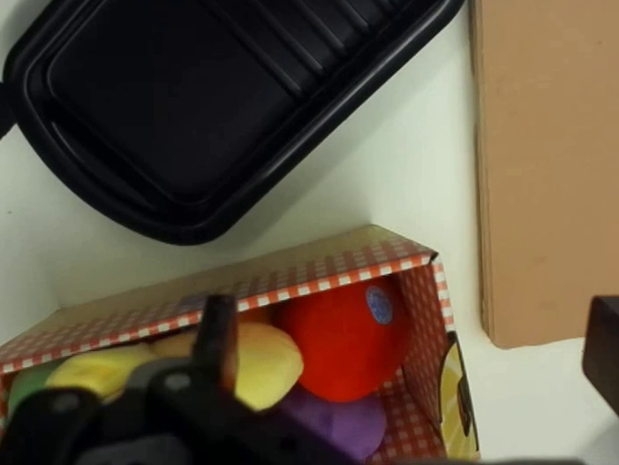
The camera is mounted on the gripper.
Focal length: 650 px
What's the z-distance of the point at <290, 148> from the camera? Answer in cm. 37.4 centimetres
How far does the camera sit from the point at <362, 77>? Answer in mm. 361 millimetres
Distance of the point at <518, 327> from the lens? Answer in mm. 444 millimetres
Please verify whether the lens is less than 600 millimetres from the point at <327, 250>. Yes
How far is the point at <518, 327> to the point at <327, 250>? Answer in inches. 6.0 inches
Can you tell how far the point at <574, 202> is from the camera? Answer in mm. 410 millimetres
